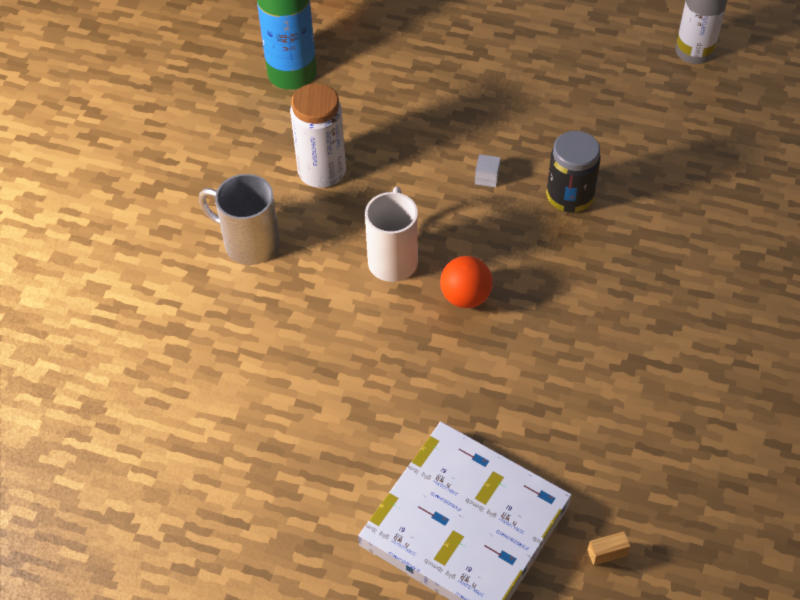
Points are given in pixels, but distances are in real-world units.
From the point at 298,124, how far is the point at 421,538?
0.591 m

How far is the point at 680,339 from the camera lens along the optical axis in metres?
1.725

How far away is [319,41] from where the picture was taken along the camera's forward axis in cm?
204.7

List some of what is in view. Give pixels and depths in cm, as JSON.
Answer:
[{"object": "box", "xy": [464, 519], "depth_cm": 155.1}, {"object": "block", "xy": [608, 548], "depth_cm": 153.1}]

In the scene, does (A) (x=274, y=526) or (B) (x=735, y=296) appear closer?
(A) (x=274, y=526)

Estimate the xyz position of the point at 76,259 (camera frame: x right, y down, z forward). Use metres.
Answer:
(-0.447, -0.056, 1.814)

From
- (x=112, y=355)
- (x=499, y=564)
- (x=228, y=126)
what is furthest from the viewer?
(x=228, y=126)

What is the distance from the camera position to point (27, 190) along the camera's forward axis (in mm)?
1886

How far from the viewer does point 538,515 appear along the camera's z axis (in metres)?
1.553

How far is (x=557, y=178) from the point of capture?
1796mm

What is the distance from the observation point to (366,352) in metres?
1.721

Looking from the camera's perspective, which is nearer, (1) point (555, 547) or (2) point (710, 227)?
(1) point (555, 547)

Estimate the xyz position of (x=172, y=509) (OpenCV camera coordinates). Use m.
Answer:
(-0.277, 0.255, 1.597)

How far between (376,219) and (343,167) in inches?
5.57

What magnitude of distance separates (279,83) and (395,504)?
73.0cm

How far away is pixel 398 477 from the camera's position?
63.65 inches

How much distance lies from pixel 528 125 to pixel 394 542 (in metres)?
0.704

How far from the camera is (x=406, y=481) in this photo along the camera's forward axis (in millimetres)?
1581
